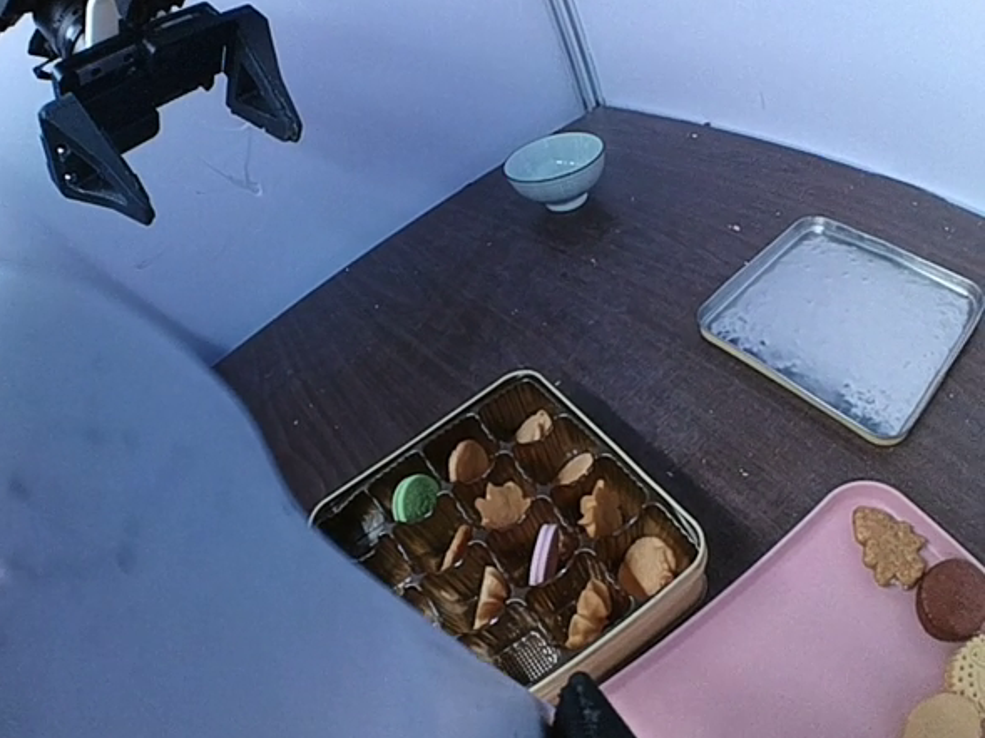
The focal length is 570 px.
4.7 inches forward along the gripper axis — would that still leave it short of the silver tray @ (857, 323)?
yes
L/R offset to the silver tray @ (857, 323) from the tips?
right 11.6 inches
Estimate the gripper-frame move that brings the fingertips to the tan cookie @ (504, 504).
right 1.0 inches; down 4.3 inches; forward 8.5 inches
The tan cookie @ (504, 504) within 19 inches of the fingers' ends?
yes
